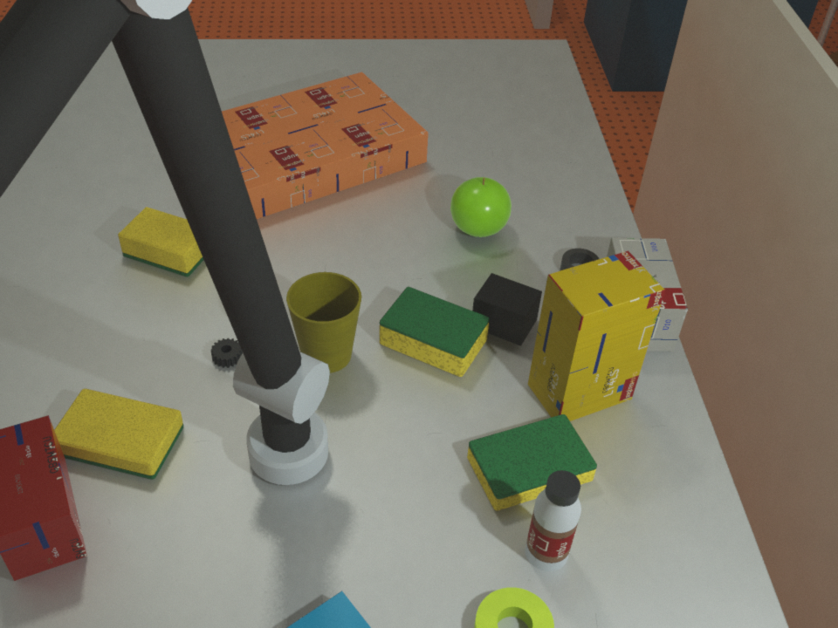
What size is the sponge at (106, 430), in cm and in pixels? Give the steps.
Physical size ≈ 11.9 cm
Opposite edges: (61, 419), (172, 446)
Apparent size = √((172 - 61)² + (446 - 419)²) = 114 px
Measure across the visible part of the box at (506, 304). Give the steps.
Physical size ≈ 6.8 cm
Opposite edges: (495, 335), (515, 282)
Apparent size = √((515 - 495)² + (335 - 282)²) = 57 px
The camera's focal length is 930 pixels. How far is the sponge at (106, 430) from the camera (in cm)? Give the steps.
Distance from the camera = focal length × physical size / apparent size = 930 × 11.9 / 114 = 97.1 cm
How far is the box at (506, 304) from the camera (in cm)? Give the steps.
Distance from the camera = focal length × physical size / apparent size = 930 × 6.8 / 57 = 110.9 cm
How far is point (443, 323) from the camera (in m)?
1.075
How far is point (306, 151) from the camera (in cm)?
128.3
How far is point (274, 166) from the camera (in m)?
1.255
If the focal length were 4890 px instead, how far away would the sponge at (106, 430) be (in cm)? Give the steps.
Distance from the camera = focal length × physical size / apparent size = 4890 × 11.9 / 114 = 510.4 cm
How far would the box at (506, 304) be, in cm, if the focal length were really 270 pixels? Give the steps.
Distance from the camera = focal length × physical size / apparent size = 270 × 6.8 / 57 = 32.2 cm
